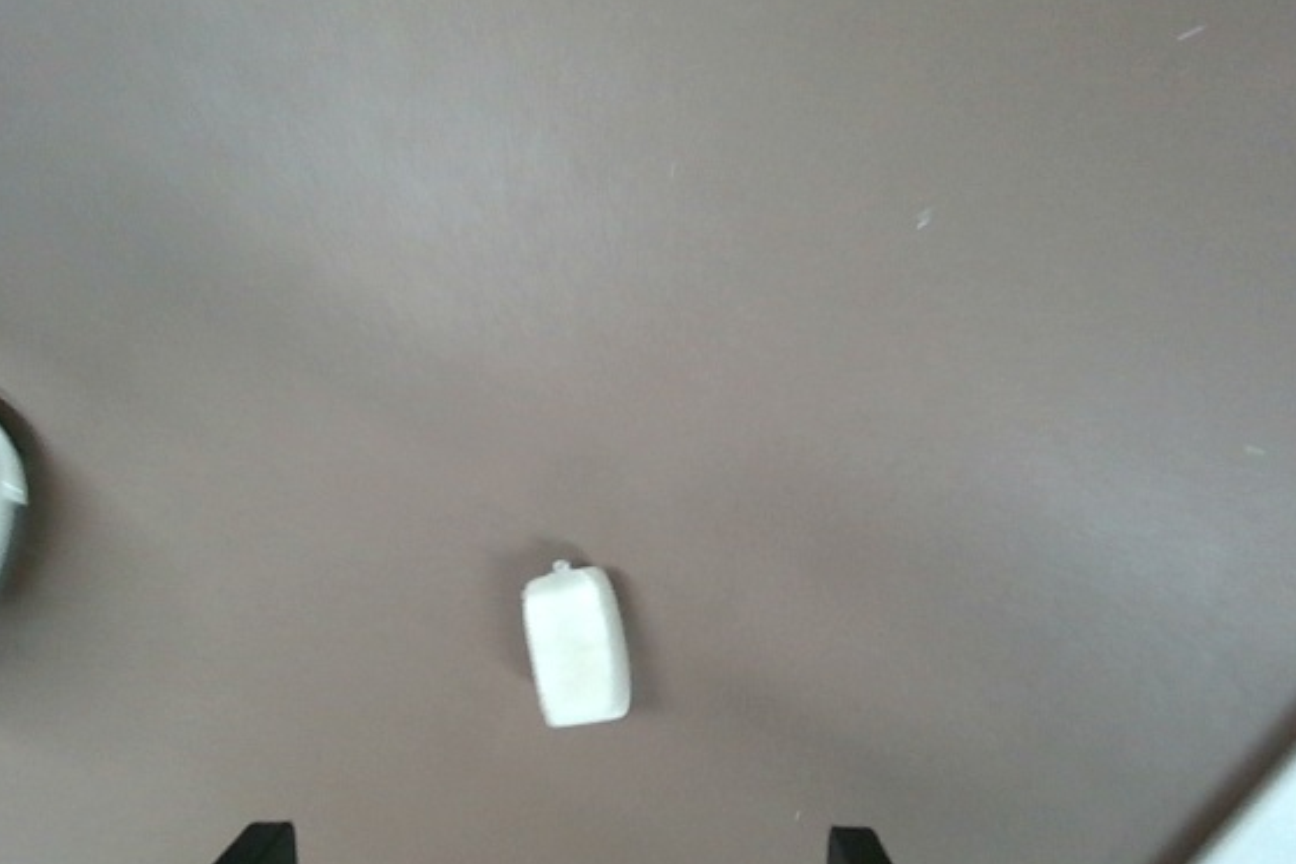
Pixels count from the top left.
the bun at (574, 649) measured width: 40 mm
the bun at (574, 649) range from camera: 366 mm
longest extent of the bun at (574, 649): 68 mm
